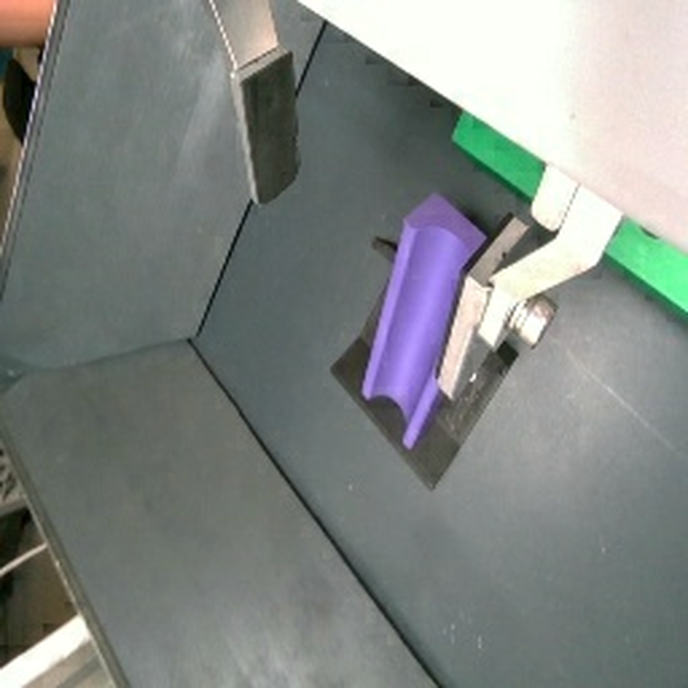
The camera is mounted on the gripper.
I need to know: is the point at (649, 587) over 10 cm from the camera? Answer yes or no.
Yes
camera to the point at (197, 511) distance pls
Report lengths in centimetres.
43.8 cm
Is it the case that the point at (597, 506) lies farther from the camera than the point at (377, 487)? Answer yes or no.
No
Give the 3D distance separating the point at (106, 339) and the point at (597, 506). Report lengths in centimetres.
51.7 cm
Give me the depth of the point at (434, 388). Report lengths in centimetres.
29.9 cm
